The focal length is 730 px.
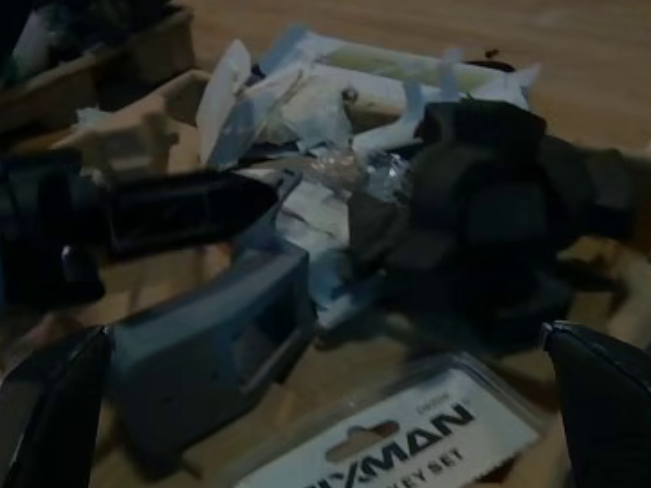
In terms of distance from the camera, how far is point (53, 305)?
267mm

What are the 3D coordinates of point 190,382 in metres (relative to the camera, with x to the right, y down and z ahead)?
(-0.052, 0.053, 0.274)

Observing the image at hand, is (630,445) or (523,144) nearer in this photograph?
(630,445)

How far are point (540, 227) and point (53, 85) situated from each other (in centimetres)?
42.1

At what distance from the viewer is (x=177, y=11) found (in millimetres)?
619

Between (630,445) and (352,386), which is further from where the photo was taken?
(352,386)

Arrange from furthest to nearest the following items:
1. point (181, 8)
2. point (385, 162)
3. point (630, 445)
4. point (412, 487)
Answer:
1. point (181, 8)
2. point (385, 162)
3. point (412, 487)
4. point (630, 445)

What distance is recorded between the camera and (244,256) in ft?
1.040

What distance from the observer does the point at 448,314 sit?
11.12 inches

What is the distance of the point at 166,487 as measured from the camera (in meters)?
0.266

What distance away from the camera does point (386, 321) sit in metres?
0.318

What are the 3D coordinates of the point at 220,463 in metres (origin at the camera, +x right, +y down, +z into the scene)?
(-0.040, 0.083, 0.273)

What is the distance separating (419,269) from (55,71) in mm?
399

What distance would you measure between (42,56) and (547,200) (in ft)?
1.436

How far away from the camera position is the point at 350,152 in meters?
0.375

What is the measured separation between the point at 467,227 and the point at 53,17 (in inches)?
17.44

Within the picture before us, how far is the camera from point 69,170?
0.266m

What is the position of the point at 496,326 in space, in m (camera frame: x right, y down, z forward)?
(0.064, 0.032, 0.282)

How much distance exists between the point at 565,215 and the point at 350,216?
0.321ft

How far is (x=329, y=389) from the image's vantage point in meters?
0.294

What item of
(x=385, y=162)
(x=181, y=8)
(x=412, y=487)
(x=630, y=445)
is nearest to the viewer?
(x=630, y=445)

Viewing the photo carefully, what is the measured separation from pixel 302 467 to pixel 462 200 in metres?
0.112

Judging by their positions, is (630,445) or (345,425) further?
(345,425)
